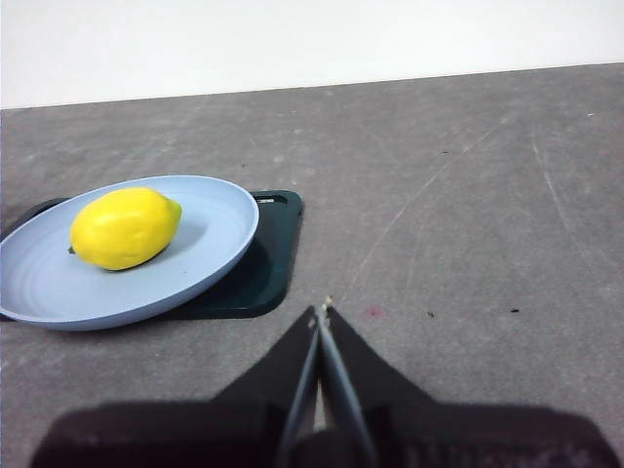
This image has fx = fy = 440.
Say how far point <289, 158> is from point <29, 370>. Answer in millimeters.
About 322 millimeters, straight-line.
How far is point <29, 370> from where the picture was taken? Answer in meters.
It's about 0.277 meters away.
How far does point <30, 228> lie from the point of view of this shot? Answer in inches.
Close to 14.2 inches.
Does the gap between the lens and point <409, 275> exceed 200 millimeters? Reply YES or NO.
YES
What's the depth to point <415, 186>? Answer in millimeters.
The camera is 425 millimeters from point <415, 186>.
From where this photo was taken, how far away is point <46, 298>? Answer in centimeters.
Close to 31.1 centimeters.
